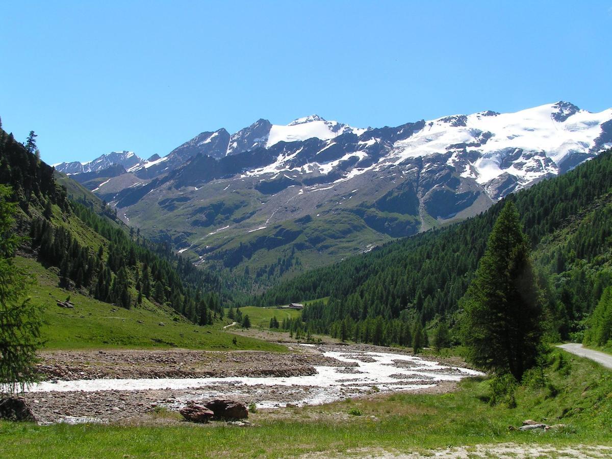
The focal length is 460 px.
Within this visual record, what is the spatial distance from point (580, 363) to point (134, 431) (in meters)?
34.6

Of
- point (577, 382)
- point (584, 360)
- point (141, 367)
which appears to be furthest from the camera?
point (141, 367)

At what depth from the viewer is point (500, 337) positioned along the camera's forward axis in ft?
139

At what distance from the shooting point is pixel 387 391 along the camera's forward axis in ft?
179

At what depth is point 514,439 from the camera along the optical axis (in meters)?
22.3

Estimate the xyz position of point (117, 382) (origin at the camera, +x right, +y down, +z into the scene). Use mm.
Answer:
(-19653, 15940, 47656)

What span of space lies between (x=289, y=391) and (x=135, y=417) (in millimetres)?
21016

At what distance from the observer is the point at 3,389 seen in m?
32.6

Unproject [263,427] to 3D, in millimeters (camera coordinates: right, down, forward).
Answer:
(-2794, 13000, 30062)

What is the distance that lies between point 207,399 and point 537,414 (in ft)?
89.4

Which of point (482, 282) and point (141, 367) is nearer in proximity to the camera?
point (482, 282)

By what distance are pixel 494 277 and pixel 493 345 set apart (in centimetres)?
640

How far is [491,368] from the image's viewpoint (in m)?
45.8

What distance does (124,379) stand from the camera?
50094 millimetres

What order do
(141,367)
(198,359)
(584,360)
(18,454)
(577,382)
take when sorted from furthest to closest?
(198,359) > (141,367) > (584,360) > (577,382) > (18,454)

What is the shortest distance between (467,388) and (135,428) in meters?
38.0

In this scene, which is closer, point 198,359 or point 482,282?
point 482,282

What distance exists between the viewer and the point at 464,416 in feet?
113

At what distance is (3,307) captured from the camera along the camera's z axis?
26641 mm

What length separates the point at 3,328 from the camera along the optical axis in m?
25.6

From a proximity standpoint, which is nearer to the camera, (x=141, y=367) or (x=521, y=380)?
(x=521, y=380)

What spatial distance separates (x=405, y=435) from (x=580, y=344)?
189 feet

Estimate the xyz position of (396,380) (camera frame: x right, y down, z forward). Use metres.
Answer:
(13.35, 22.42, 67.94)
